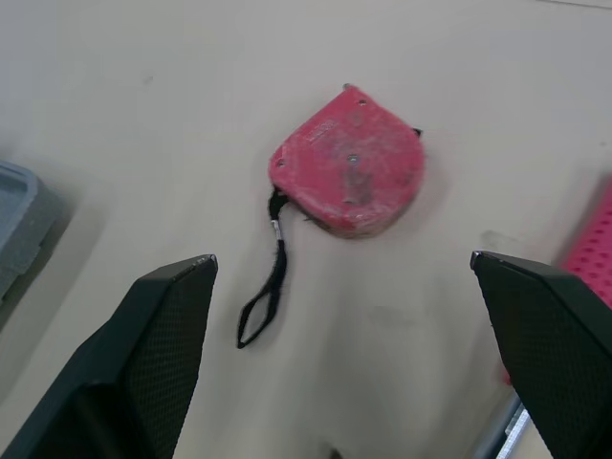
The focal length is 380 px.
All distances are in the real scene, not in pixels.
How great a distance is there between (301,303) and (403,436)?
0.06 metres

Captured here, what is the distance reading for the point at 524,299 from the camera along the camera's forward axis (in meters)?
0.08

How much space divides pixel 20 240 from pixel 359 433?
0.15 m

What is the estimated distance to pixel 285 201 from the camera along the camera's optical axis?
0.537ft

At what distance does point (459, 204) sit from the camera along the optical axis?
159mm

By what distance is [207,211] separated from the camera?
0.17 metres

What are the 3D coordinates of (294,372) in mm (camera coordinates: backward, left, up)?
(-136, 5, -51)

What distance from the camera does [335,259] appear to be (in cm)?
15.4

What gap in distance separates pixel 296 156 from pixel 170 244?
0.07 metres

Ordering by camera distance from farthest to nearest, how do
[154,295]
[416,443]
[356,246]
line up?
[356,246] → [416,443] → [154,295]

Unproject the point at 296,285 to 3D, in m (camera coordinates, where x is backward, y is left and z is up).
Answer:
(-0.151, 0.005, -0.022)

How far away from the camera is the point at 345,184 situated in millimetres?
156

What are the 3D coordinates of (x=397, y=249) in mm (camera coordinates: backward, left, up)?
(-154, -36, -7)

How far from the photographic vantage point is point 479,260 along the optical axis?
97mm

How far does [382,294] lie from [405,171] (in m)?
0.05

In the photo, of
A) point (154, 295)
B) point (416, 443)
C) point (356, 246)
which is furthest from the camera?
point (356, 246)

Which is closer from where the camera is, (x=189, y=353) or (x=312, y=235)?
(x=189, y=353)

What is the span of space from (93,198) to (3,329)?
65 millimetres

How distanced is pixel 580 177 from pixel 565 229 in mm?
27

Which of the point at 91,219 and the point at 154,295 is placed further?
the point at 91,219

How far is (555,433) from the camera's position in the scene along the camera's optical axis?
7.0 centimetres

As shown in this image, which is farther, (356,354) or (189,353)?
(356,354)

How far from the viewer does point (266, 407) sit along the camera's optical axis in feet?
0.43
